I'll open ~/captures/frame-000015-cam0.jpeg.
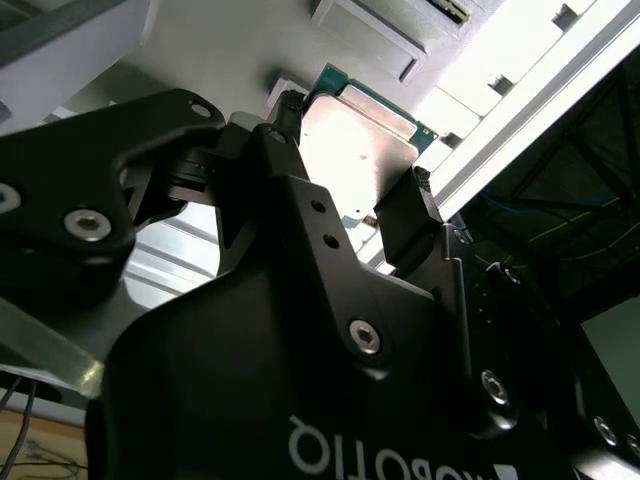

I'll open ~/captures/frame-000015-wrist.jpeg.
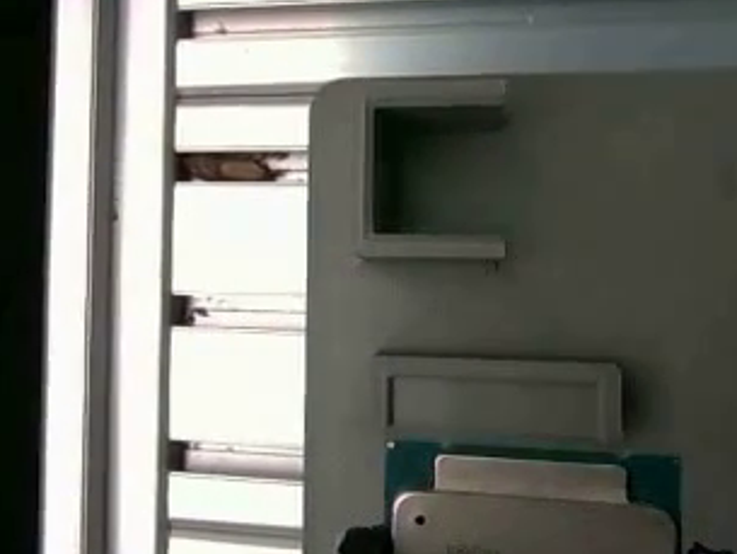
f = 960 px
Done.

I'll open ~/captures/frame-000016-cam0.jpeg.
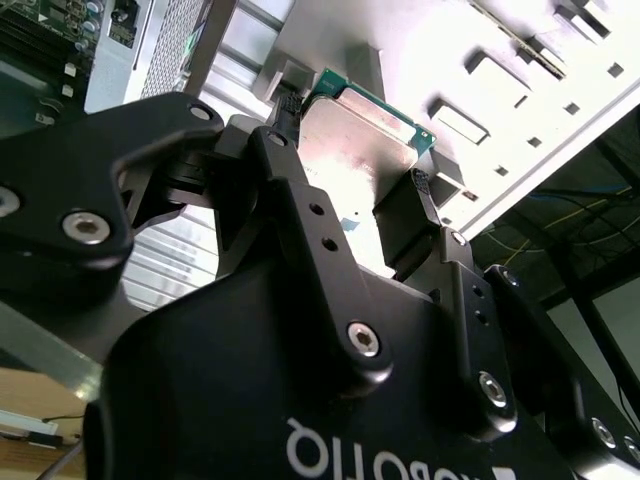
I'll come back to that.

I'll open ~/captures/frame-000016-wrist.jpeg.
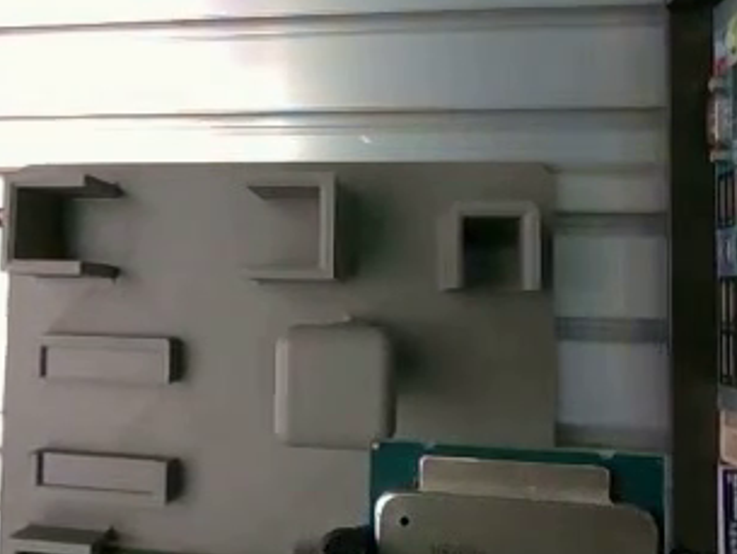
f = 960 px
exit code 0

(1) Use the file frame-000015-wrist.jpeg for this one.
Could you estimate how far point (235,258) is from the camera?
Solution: 26.0 centimeters
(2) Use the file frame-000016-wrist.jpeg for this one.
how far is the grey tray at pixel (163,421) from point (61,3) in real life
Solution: 18.2 centimeters
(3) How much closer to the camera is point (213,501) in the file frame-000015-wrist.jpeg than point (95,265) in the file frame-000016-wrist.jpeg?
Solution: 9.2 centimeters
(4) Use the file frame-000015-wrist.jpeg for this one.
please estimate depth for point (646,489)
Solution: 16.8 centimeters
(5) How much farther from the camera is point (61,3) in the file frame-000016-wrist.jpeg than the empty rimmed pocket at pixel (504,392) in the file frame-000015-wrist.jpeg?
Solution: 15.3 centimeters
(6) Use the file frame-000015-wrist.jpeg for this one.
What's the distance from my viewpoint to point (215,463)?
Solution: 26.2 centimeters
